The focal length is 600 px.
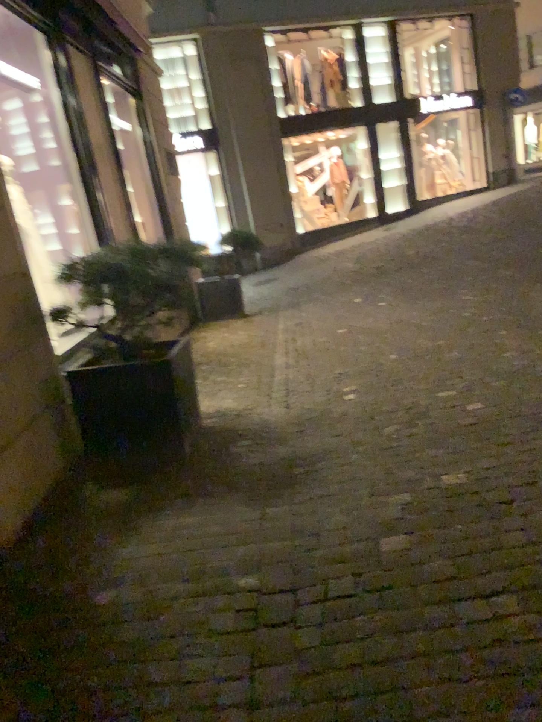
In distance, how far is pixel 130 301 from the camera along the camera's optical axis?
3.35 meters

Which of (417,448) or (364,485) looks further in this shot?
(417,448)

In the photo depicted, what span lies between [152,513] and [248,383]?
2099 mm

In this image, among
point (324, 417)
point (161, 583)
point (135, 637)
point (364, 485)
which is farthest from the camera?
point (324, 417)

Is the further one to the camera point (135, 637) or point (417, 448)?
point (417, 448)

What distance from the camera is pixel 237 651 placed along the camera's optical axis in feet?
5.96

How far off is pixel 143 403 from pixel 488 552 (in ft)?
6.71

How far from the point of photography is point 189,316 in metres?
3.45

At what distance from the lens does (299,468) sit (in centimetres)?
307

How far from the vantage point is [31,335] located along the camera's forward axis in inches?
127

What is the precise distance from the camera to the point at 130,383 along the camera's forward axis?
338 cm

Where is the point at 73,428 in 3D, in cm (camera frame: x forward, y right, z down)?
(350, -114, 44)

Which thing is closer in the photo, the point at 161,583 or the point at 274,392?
the point at 161,583

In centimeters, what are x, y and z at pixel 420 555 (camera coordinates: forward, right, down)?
(208, 52, 70)

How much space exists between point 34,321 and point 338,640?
7.74ft

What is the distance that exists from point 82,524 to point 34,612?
2.10 ft

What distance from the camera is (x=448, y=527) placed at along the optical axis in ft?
7.25

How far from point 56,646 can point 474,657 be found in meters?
1.32

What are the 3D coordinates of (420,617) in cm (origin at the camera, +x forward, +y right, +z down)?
(178, 45, 79)

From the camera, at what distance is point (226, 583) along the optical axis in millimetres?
2182

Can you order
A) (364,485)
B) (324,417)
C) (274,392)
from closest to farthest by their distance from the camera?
1. (364,485)
2. (324,417)
3. (274,392)

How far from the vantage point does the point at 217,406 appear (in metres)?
4.37

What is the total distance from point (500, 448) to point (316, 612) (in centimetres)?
126
